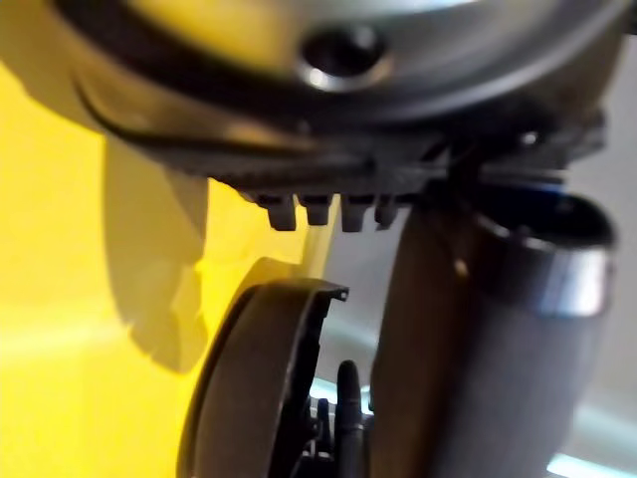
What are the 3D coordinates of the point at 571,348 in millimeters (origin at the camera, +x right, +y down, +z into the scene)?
(38, 15, 47)

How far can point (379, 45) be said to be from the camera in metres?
0.04

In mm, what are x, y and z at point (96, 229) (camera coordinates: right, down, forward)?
(-56, -6, 70)

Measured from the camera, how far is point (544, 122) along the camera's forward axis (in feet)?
0.16

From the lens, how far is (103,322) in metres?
0.08

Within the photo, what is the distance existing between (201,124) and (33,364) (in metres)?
0.06

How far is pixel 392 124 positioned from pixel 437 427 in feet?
0.19

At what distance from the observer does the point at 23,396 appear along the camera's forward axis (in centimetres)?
6.1

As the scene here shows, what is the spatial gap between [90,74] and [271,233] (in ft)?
0.45

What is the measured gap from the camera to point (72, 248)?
0.07 metres

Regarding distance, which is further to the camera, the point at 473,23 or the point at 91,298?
the point at 91,298

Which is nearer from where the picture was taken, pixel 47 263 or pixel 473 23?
pixel 473 23

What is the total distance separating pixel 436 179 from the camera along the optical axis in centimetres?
6.1

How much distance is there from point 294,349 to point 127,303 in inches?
2.59

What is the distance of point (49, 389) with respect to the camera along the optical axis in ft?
0.22

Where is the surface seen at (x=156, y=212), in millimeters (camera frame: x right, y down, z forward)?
(-52, -12, 87)

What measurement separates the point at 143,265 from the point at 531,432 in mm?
101

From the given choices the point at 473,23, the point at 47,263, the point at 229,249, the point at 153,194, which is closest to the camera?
the point at 473,23

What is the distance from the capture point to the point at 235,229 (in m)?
0.14

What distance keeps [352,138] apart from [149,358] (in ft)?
0.32

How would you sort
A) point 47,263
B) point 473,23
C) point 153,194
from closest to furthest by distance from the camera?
1. point 473,23
2. point 47,263
3. point 153,194

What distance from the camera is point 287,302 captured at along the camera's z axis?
0.14m

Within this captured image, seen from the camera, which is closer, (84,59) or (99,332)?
(84,59)
